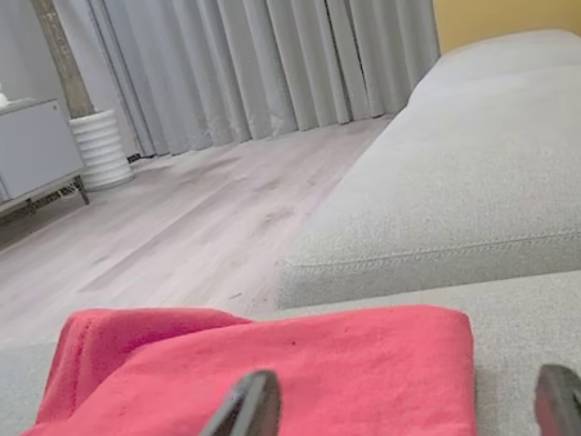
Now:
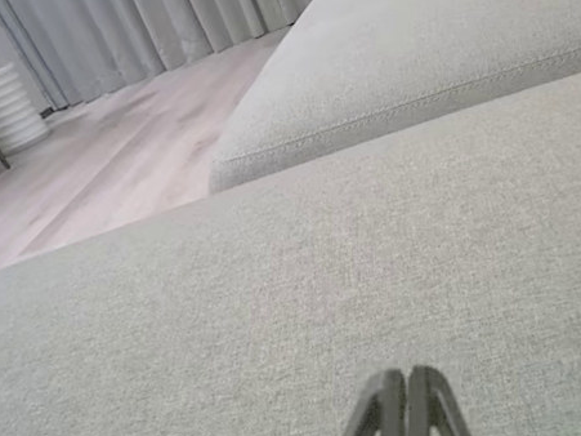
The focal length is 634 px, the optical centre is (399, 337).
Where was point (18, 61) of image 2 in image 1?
[119, 108]
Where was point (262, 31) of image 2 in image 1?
[347, 119]
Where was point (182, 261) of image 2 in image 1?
hidden
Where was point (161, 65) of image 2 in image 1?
[248, 133]
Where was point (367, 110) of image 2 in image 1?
[440, 244]
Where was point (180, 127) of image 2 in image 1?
[255, 196]
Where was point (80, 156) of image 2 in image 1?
[156, 206]
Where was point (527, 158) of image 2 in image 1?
out of view
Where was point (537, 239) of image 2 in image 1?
out of view
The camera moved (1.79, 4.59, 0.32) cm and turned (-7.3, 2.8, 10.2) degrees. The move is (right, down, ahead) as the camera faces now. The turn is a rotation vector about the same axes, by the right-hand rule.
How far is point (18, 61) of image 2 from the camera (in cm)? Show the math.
In image 1: (119, 108)
Lens distortion: small
Without the rotation = (119, 108) rotated by (7.3, -2.8, -10.2) degrees = (18, 67)
Disparity in y = 67 - 61 = 6 px, too small to triangulate
Estimated depth: about 352.2 cm
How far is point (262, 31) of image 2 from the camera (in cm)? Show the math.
In image 1: (347, 119)
Lens distortion: small
Without the rotation = (347, 119) rotated by (7.3, -2.8, -10.2) degrees = (264, 39)
Disparity in y = 39 - 31 = 8 px, too small to triangulate
Estimated depth: about 345.1 cm
